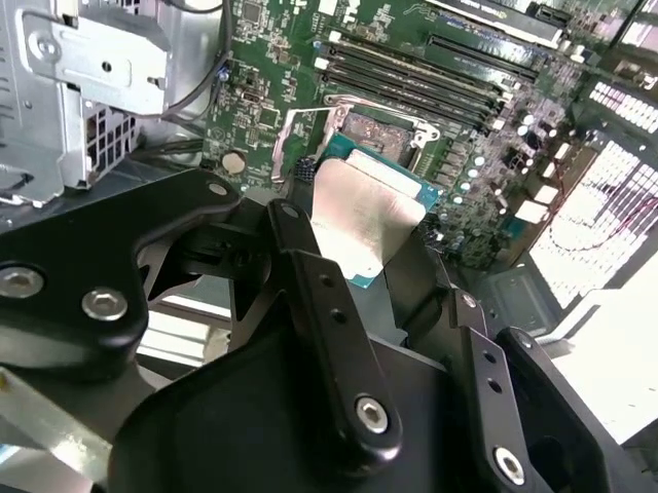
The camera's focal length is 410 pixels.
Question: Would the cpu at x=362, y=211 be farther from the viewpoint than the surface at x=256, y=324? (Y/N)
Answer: Y

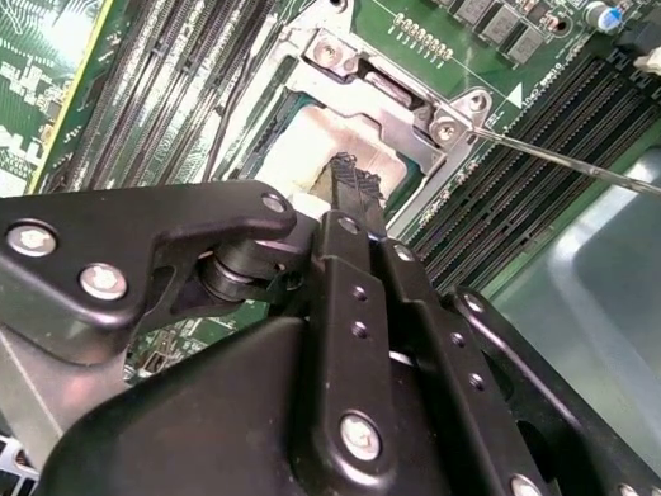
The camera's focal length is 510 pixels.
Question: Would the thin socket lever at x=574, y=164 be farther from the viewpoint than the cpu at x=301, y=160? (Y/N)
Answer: N

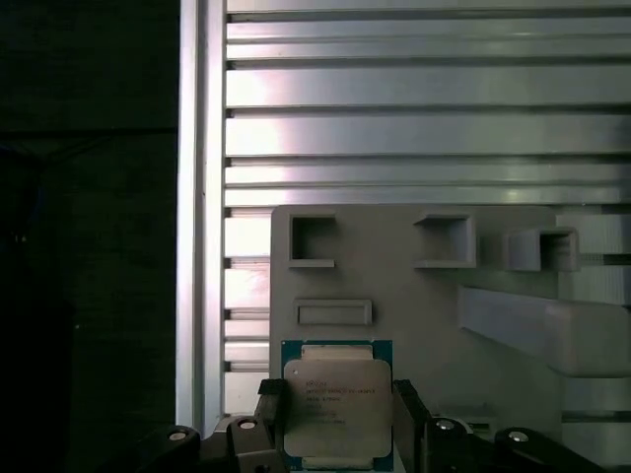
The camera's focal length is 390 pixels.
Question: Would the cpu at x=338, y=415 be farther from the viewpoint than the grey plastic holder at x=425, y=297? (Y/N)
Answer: N

